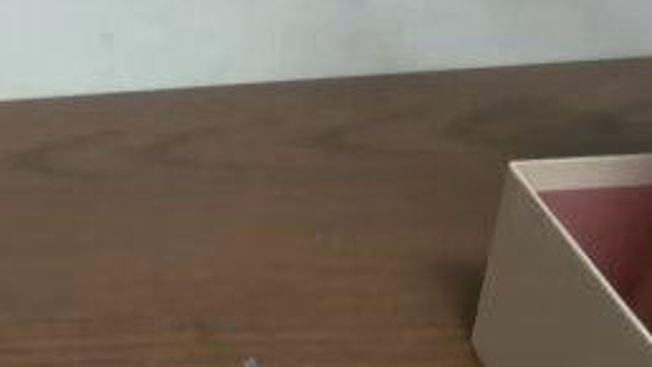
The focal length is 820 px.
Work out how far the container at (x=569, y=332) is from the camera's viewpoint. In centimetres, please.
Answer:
30.5
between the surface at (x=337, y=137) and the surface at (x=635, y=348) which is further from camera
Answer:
surface at (x=337, y=137)
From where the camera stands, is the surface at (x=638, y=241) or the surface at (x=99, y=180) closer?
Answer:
surface at (x=638, y=241)
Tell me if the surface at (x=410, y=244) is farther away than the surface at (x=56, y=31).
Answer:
No.
